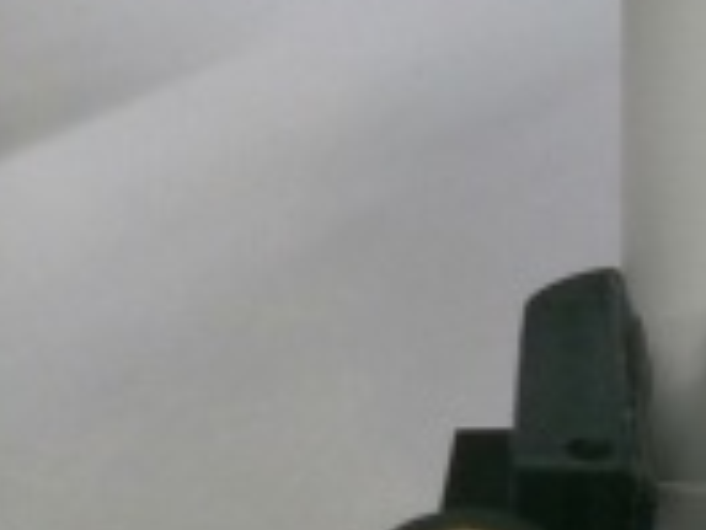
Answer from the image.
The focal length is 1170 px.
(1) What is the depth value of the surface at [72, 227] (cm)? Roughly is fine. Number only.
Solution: 26
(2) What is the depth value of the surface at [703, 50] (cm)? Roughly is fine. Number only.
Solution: 9
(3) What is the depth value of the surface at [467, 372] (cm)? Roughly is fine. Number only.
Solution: 22
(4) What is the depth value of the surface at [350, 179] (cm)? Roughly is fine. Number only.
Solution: 27
